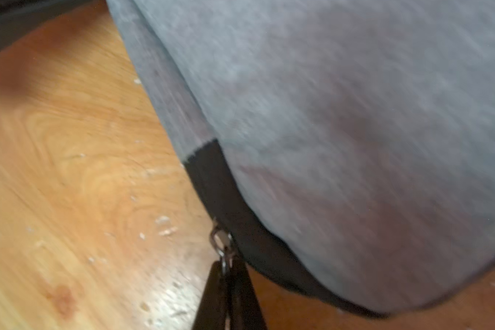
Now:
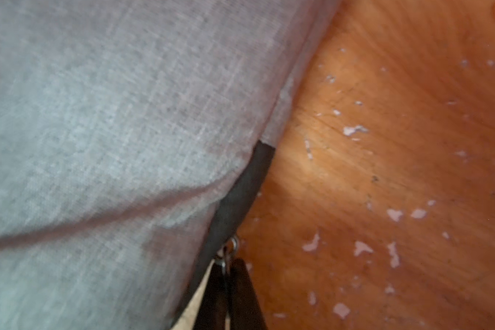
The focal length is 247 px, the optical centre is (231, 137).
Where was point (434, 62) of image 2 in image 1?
out of view
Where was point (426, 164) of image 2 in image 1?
out of view
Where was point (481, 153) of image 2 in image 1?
out of view
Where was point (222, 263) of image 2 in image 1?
on the gripper
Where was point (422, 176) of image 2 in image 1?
out of view
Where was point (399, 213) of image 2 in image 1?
out of view
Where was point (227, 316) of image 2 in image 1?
on the gripper
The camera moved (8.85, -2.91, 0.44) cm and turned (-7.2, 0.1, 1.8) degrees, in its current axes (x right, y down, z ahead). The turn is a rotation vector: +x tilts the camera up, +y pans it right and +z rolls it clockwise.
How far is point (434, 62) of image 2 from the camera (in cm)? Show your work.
Match in image 1: out of view, so can't triangulate
Depth ≈ 9.8 cm
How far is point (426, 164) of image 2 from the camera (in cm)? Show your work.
Match in image 1: out of view, so can't triangulate
Depth ≈ 9.5 cm
